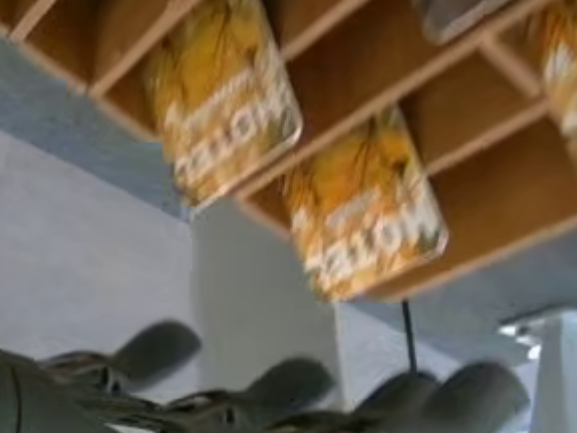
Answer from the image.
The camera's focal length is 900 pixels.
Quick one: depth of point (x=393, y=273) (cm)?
Estimated at 25.9cm.
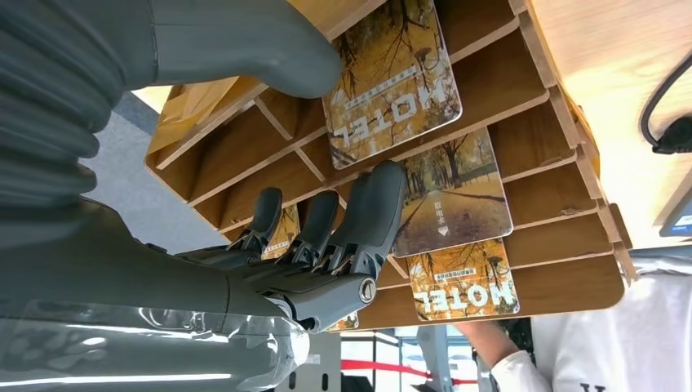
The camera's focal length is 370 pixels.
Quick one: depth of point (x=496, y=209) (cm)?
Estimated at 15.0cm.
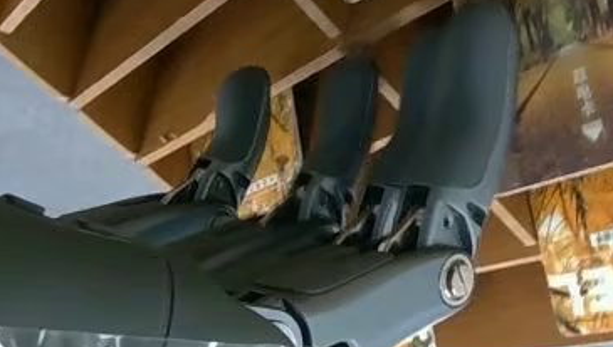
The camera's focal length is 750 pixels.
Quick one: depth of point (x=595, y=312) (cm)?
Estimated at 19.6cm.
